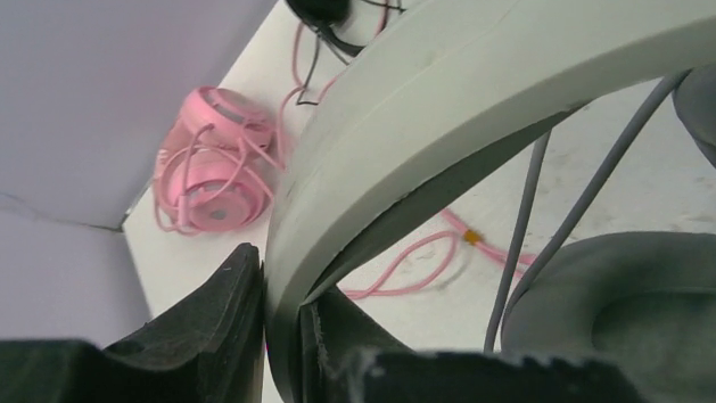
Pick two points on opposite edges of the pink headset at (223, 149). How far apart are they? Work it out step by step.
Real size ≈ 15.9 cm
Edge pixels: (196, 232), (242, 94)
Size in pixels = √((242 - 196)² + (232 - 94)²) = 145 px
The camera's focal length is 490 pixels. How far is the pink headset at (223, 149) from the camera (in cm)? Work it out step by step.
Depth = focal length · real size / size in pixels = 490 · 15.9 / 145 = 53.7 cm
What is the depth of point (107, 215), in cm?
77.0
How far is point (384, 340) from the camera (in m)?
0.08
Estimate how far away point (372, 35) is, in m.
0.50
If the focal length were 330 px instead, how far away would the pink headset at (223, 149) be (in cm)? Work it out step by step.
Depth = focal length · real size / size in pixels = 330 · 15.9 / 145 = 36.2 cm
